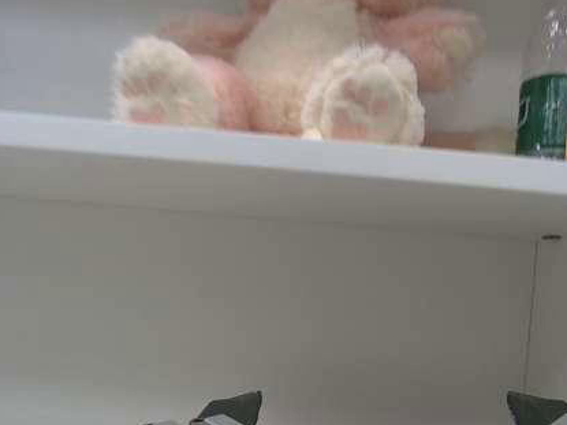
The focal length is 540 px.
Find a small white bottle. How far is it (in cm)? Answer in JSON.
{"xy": [559, 40], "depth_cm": 38.1}
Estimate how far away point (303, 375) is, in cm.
51.9
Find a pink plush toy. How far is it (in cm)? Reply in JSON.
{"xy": [358, 2], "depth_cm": 41.3}
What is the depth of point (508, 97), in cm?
51.2
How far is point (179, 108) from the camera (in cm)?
31.7
